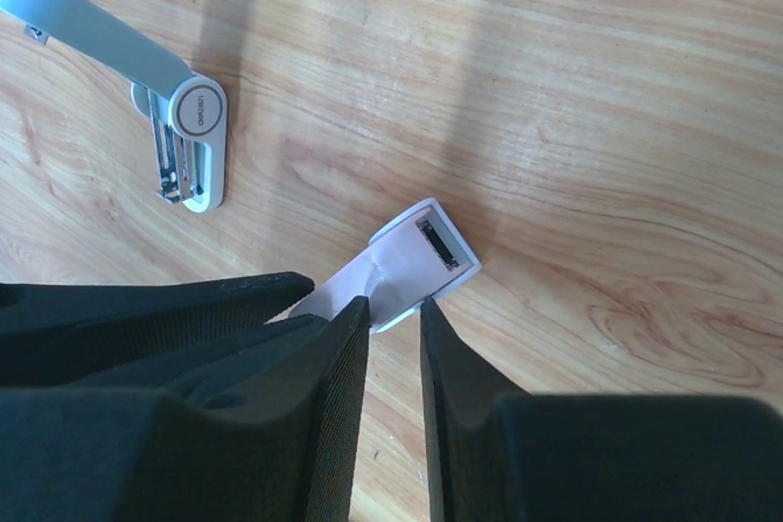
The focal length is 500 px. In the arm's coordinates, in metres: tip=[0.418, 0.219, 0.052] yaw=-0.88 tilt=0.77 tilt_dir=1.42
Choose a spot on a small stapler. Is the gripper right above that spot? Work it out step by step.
Small stapler: at (417, 261)
Where the gripper would land: (401, 302)
Offset right in the picture ≈ 0.002 m
Offset up in the picture ≈ 0.012 m
Picture right, in the arm's axes = (cos(yaw), sin(yaw)) = (cos(-0.88), sin(-0.88)) = (0.637, -0.771)
Picture up, in the arm's axes = (-sin(yaw), cos(yaw)) = (0.771, 0.637)
Move = offset right × picture right + offset up × picture up = 0.002 × (0.637, -0.771) + 0.012 × (0.771, 0.637) = (0.011, 0.006) m
New position = tip + move = (0.418, 0.219) + (0.011, 0.006) = (0.429, 0.225) m
Length of the move = √(0.011² + 0.006²) = 0.013 m
Lined up (within 0.02 m)? 0.013 < 0.02, so yes
